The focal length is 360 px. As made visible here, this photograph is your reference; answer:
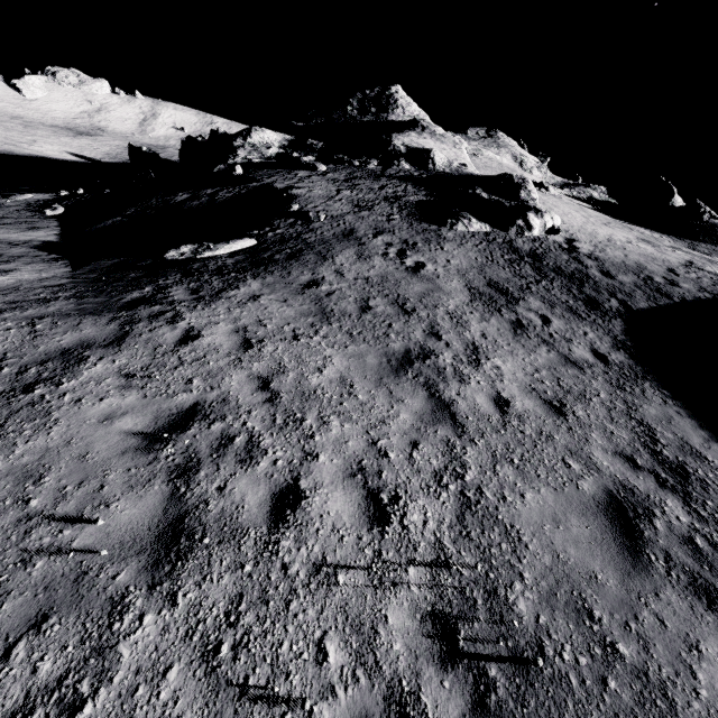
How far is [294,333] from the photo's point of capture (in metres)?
7.52

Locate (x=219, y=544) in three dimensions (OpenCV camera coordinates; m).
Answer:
(-1.38, 1.83, 3.54)

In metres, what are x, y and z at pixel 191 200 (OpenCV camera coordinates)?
(-8.51, -8.06, 18.22)

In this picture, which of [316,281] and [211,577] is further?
[316,281]

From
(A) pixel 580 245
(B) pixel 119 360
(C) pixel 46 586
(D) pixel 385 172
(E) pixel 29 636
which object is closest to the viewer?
(E) pixel 29 636

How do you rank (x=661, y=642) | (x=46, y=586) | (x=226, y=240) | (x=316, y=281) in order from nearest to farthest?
(x=46, y=586) < (x=661, y=642) < (x=316, y=281) < (x=226, y=240)

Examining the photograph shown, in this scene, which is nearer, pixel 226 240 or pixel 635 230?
pixel 226 240

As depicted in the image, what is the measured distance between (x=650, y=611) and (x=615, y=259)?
16914 millimetres

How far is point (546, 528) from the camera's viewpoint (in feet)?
13.9

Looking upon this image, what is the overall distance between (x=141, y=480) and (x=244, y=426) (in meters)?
1.34

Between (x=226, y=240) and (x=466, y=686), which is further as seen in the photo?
(x=226, y=240)

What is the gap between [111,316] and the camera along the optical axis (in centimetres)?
699

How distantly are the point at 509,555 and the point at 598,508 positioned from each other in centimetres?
158

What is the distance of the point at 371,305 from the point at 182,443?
19.3 feet

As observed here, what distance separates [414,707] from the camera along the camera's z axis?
2.79m

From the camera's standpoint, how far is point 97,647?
2756 mm

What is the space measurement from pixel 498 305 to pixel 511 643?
875 cm

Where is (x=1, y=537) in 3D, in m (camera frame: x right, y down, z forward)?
(-3.33, 1.67, 3.35)

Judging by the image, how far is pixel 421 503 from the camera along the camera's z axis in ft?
14.3

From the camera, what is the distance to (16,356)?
564 centimetres

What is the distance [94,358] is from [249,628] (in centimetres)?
491

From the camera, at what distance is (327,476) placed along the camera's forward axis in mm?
4453

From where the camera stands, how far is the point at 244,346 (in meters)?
6.80
